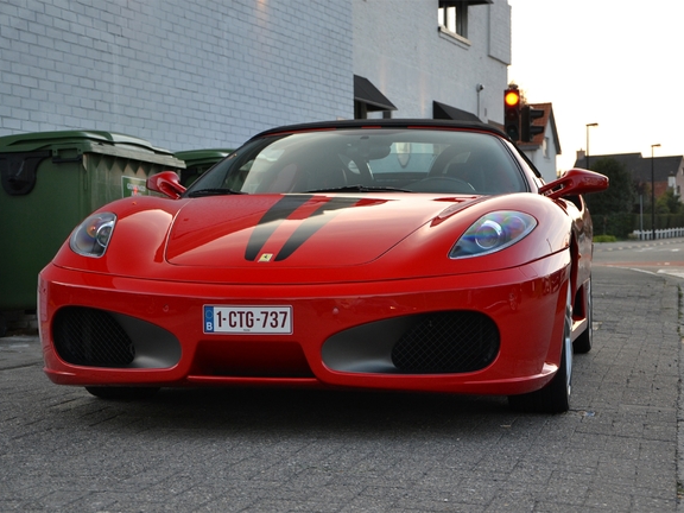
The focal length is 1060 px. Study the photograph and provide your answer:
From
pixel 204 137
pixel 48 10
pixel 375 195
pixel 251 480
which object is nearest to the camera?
pixel 251 480

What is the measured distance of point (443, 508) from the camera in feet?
9.23

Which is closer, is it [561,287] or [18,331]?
[561,287]

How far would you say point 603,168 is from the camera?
209 ft

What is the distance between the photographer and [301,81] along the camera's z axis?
1649 cm

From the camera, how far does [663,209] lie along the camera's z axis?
78502mm

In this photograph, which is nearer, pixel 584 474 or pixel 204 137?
pixel 584 474

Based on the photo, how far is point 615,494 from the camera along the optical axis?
9.90 feet

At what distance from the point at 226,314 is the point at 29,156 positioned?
4.96 metres

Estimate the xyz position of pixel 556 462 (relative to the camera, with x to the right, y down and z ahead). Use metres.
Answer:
(0.69, 0.66, 3.40)

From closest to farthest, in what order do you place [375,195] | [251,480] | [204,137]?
[251,480] → [375,195] → [204,137]

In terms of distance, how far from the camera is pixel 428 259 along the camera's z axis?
3.76 m

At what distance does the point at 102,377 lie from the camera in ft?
13.0

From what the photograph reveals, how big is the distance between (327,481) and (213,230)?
138 centimetres

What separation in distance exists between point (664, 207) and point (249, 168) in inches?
3074

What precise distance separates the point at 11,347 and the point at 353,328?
4521mm

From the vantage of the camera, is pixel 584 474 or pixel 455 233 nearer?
pixel 584 474

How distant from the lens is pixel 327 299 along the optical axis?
3.65 m

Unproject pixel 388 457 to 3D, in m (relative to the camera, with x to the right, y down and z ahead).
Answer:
(0.15, 0.65, 3.42)

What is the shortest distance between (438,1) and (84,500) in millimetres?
24071

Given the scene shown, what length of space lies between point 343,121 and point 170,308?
210cm

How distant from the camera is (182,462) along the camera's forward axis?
132 inches

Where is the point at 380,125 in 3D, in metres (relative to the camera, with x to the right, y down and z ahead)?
(0.20, -0.68, 5.44)
